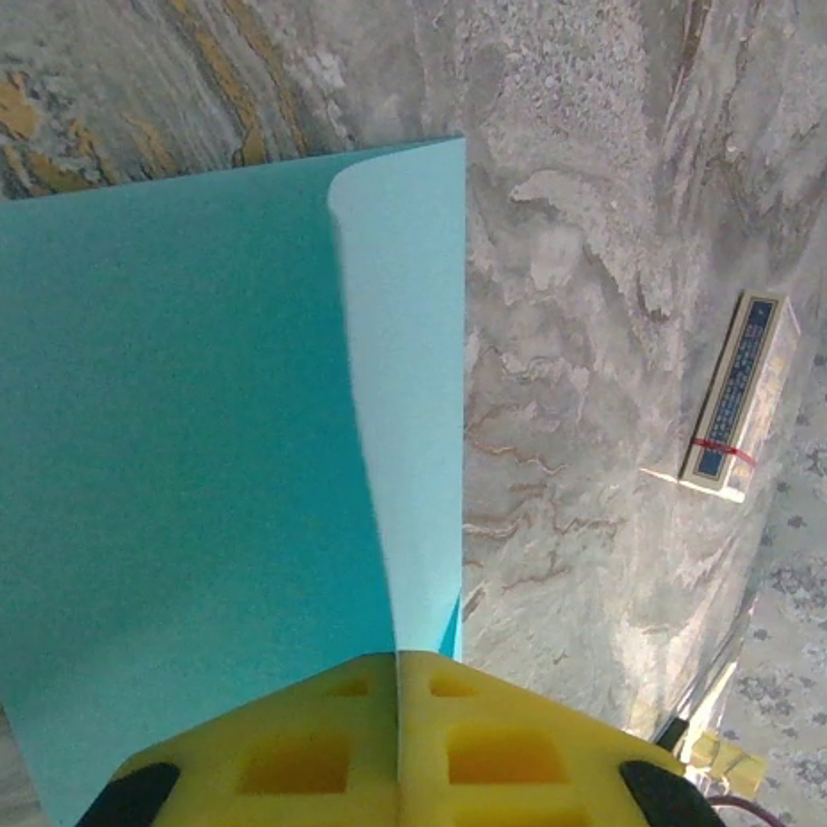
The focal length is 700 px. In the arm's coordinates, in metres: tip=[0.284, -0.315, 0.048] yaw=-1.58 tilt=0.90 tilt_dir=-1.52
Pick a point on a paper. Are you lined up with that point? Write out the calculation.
Paper: pixel (191, 512)
Where the gripper would land if lowered straight down: (249, 607)
Error right in the image ≈ -0.008 m
Error up in the image ≈ 0.021 m
Image right, in the arm's axes = (cos(yaw), sin(yaw)) = (cos(-1.58), sin(-1.58)) = (-0.009, -1.000)
Image up, in the arm's axes = (-sin(yaw), cos(yaw)) = (1.000, -0.009)
Move = error right × image right + error up × image up = -0.008 × (-0.009, -1.000) + 0.021 × (1.000, -0.009) = (0.021, 0.008) m
Goal = tip + move = (0.284, -0.315) + (0.021, 0.008) = (0.305, -0.307) m
Length of the move = √(0.021² + 0.008²) = 0.022 m
Lined up (within 0.02 m)? 0.022 ≥ 0.02, so no
